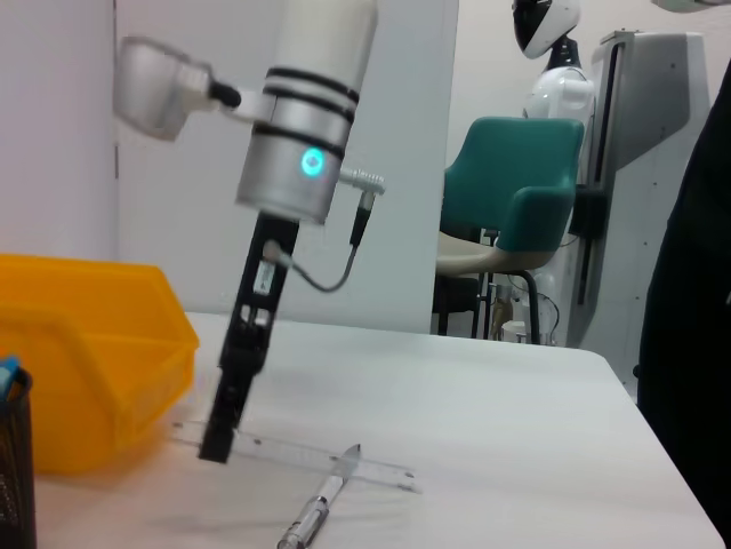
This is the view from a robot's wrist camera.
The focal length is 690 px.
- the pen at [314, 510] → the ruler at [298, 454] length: 0.092 metres
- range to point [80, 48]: 0.766 metres
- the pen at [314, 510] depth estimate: 0.426 metres
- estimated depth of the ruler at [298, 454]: 0.516 metres
